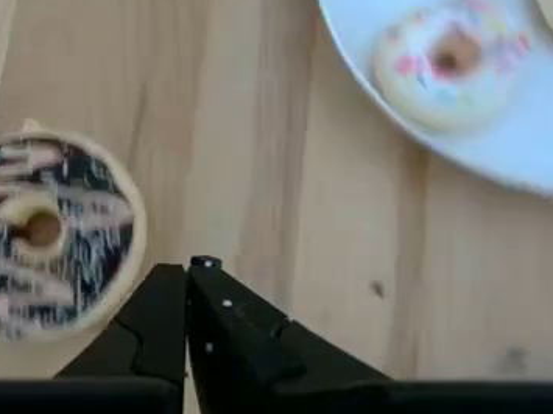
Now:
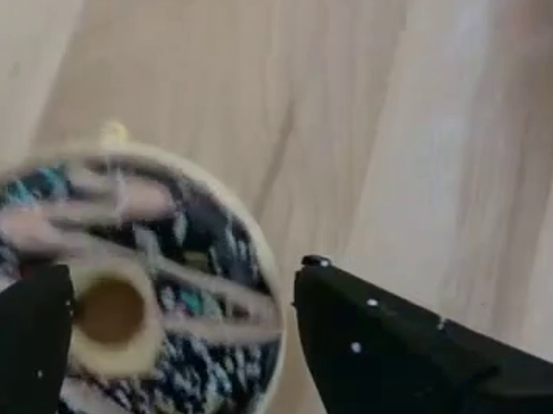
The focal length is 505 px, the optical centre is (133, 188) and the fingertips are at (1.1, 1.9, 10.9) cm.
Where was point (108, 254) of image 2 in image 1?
[29, 190]
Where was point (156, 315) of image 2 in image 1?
[60, 220]
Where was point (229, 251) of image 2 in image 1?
[94, 175]
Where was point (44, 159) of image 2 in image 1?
out of view
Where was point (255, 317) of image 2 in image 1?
[113, 210]
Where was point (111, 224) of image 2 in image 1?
[27, 173]
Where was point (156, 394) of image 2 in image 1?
[64, 265]
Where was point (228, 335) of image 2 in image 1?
[99, 223]
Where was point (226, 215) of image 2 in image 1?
[91, 156]
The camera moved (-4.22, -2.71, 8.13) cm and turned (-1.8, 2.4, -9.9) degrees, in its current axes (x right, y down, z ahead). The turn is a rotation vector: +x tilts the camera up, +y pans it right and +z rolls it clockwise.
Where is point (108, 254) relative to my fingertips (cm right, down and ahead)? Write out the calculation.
In image 1: (29, 190)
Lens distortion: small
Without the rotation = (29, 190) rotated by (1.8, -2.4, 9.9) degrees = (9, 154)
Shift in y = 154 - 254 = -100 px
Pixels from centre = 154 - 188 = -34 px
Depth = (focal length · move down - pixels from centre · move ahead) / shift = (505 · (-2.71) - (-34) · 8.13) / (-100) = (-1368.55 - (-276.42)) / (-100) = -1092.13 / (-100) = 10.9 cm
Right of the camera = (x - centre x) · depth / focal length = (108 - 133) · 10.9 / 505 = -0.5 cm
Down from the camera = (y - centre y) · depth / focal length = (254 - 188) · 10.9 / 505 = 1.4 cm
From the fingertips = (right, down, depth) - fingertips = (-0.5, 1.4, 10.9) - (1.1, 1.9, 10.9) = (-1.6, -0.5, 0.0) cm
Would closing now pinch that exact spot? yes
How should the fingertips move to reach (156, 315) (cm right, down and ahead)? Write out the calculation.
In image 1: (60, 220)
Lens distortion: small
Without the rotation = (60, 220) rotated by (1.8, -2.4, 9.9) degrees = (35, 189)
Shift in y = 189 - 315 = -126 px
Pixels from centre = 189 - 188 = 1 px
Depth = (focal length · move down - pixels from centre · move ahead) / shift = (505 · (-2.71) - 1 · 8.13) / (-126) = (-1368.55 - 8.13) / (-126) = -1376.68 / (-126) = 10.9 cm
Right of the camera = (x - centre x) · depth / focal length = (156 - 133) · 10.9 / 505 = 0.5 cm
Down from the camera = (y - centre y) · depth / focal length = (315 - 188) · 10.9 / 505 = 2.7 cm
From the fingertips = (right, down, depth) - fingertips = (0.5, 2.7, 10.9) - (1.1, 1.9, 10.9) = (-0.6, 0.8, 0.0) cm
Would closing now pinch that exact spot? yes
